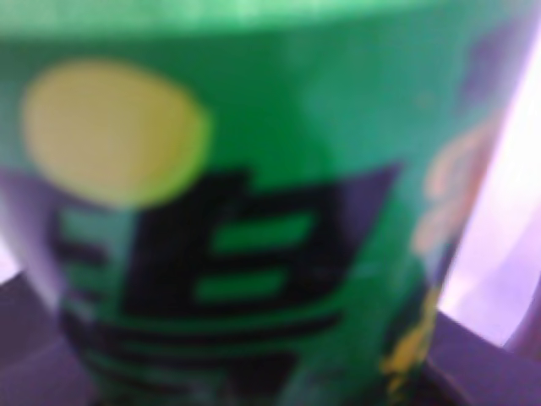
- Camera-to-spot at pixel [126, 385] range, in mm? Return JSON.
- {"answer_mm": 61}
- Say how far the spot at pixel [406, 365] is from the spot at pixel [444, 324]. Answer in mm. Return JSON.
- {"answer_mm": 17}
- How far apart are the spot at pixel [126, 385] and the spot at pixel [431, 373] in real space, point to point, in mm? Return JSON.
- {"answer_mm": 45}
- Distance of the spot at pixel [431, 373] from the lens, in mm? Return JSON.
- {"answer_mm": 62}
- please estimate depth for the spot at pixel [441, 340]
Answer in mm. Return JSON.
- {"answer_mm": 72}
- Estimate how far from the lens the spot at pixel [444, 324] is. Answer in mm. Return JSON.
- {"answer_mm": 78}
